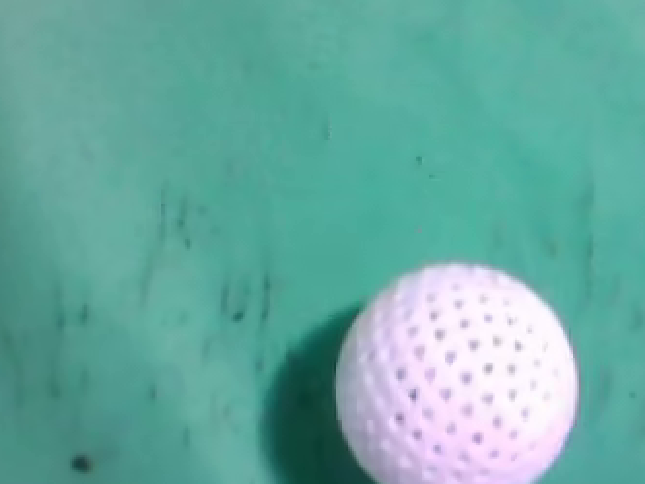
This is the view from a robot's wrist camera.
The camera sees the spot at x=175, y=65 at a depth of 18.5 centimetres.
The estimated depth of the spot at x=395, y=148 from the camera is 18.4 centimetres.
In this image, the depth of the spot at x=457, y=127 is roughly 18.3 centimetres.
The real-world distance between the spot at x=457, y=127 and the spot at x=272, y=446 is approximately 7.2 centimetres.
